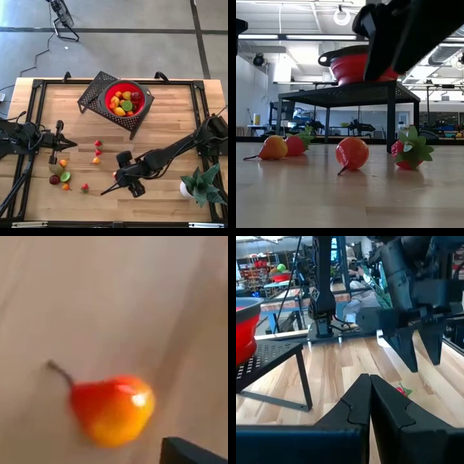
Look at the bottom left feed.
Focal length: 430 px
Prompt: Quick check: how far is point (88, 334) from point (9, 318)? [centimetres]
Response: 3.8 centimetres

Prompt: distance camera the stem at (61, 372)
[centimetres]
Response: 19.7 centimetres

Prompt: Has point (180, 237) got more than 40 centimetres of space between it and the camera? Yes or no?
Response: no

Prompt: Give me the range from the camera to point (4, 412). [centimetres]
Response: 18.7 centimetres

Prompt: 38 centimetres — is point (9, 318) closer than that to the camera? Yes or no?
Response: yes

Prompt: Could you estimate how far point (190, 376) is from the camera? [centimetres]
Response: 21.4 centimetres

